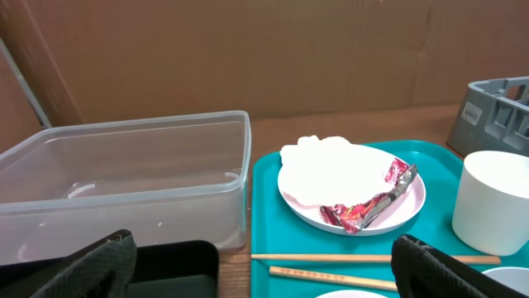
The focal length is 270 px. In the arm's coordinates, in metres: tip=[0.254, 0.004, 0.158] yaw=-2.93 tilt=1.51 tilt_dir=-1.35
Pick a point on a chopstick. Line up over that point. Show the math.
Chopstick: pixel (302, 274)
Where the gripper would land: below the picture
Gap right in the picture ≈ 0.026 m
Gap up in the picture ≈ 0.101 m
Picture right, in the arm's axes = (cos(yaw), sin(yaw)) = (cos(-2.93), sin(-2.93)) = (-0.978, -0.210)
Picture up, in the arm's axes = (-sin(yaw), cos(yaw)) = (0.210, -0.978)
Move = gap right × picture right + gap up × picture up = 0.026 × (-0.978, -0.210) + 0.101 × (0.210, -0.978) = (-0.004, -0.104) m
New position = tip + move = (0.254, 0.004) + (-0.004, -0.104) = (0.250, -0.100) m
Length of the move = √((-0.004)² + (-0.104)²) = 0.104 m
Lined up before the move (within 0.02 m)? 0.104 ≥ 0.02, so no
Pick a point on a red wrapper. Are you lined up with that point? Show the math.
Red wrapper: pixel (350, 215)
Where the gripper would land: below the picture
Gap right in the picture ≈ 0.085 m
Gap up in the picture ≈ 0.158 m
Picture right, in the arm's axes = (cos(yaw), sin(yaw)) = (cos(-2.93), sin(-2.93)) = (-0.978, -0.210)
Picture up, in the arm's axes = (-sin(yaw), cos(yaw)) = (0.210, -0.978)
Move = gap right × picture right + gap up × picture up = 0.085 × (-0.978, -0.210) + 0.158 × (0.210, -0.978) = (-0.050, -0.172) m
New position = tip + move = (0.254, 0.004) + (-0.050, -0.172) = (0.204, -0.168) m
Length of the move = √((-0.050)² + (-0.172)²) = 0.179 m
Lined up (within 0.02 m)? 0.179 ≥ 0.02, so no
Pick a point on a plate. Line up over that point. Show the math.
Plate: pixel (401, 211)
Where the gripper would land: below the picture
Gap right in the picture ≈ 0.154 m
Gap up in the picture ≈ 0.181 m
Picture right, in the arm's axes = (cos(yaw), sin(yaw)) = (cos(-2.93), sin(-2.93)) = (-0.978, -0.210)
Picture up, in the arm's axes = (-sin(yaw), cos(yaw)) = (0.210, -0.978)
Move = gap right × picture right + gap up × picture up = 0.154 × (-0.978, -0.210) + 0.181 × (0.210, -0.978) = (-0.113, -0.209) m
New position = tip + move = (0.254, 0.004) + (-0.113, -0.209) = (0.141, -0.205) m
Length of the move = √((-0.113)² + (-0.209)²) = 0.238 m
Lined up before the move (within 0.02 m)? 0.238 ≥ 0.02, so no
